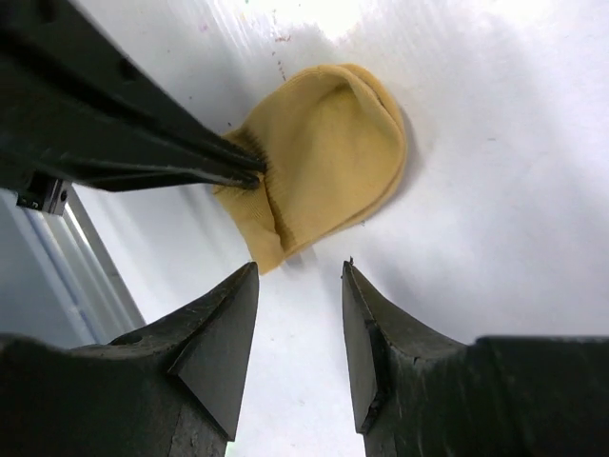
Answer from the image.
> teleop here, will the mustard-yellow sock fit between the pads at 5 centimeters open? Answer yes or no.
no
